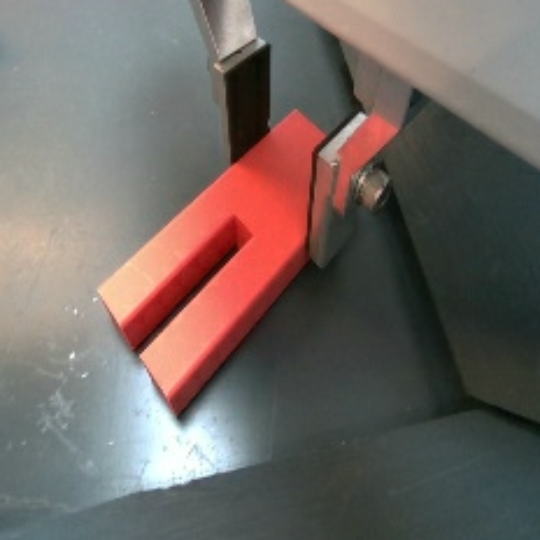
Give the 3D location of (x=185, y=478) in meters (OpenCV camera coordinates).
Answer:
(-0.027, 0.050, 0.115)

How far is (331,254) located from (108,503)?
0.319 ft

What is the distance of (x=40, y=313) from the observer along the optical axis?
5.25 inches

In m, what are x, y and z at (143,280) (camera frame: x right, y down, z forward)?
(-0.046, 0.003, 0.132)

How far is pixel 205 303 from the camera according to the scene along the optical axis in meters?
0.128

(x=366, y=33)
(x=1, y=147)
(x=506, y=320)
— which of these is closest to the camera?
(x=366, y=33)

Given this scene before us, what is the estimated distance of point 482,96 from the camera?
6.4cm

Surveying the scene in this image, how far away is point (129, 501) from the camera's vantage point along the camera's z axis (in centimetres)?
9.9

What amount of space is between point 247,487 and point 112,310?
0.217 feet

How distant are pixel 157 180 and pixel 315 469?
11.2 cm

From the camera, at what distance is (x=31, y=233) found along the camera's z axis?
14.6 centimetres

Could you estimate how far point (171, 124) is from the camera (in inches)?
6.85

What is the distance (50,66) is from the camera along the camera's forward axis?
0.608 feet

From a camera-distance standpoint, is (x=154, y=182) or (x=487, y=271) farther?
(x=154, y=182)

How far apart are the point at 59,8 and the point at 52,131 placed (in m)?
0.076

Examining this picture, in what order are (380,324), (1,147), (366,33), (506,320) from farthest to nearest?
1. (1,147)
2. (380,324)
3. (506,320)
4. (366,33)

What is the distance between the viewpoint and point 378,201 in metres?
0.117

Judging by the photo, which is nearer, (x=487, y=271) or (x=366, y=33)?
(x=366, y=33)

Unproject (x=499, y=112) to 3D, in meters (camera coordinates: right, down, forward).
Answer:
(0.040, -0.021, 0.063)

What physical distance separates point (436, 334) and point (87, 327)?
0.132 m

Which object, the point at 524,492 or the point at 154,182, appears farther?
the point at 154,182

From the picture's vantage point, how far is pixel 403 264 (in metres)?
0.152

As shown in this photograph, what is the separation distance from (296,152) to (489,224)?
77 millimetres
